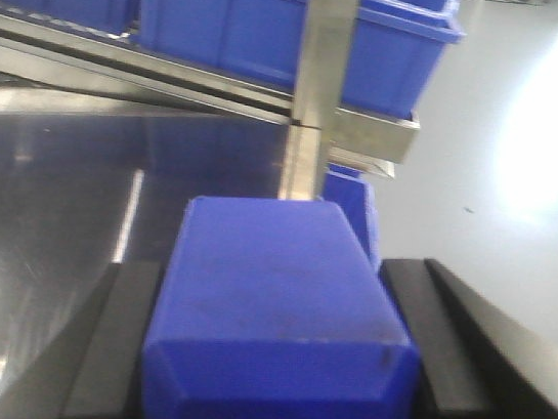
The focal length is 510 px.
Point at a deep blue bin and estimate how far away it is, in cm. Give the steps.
Position in the image: (275, 323)
Opposite edges: (156, 308), (393, 308)
Apparent size = 393 - 156 = 237 px
Real size ~ 3.9 cm
Depth = focal length * real size / apparent size = 510 * 3.9 / 237 = 8.4 cm
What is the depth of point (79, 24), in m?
0.81
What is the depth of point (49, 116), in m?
0.67
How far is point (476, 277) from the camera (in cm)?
165.9
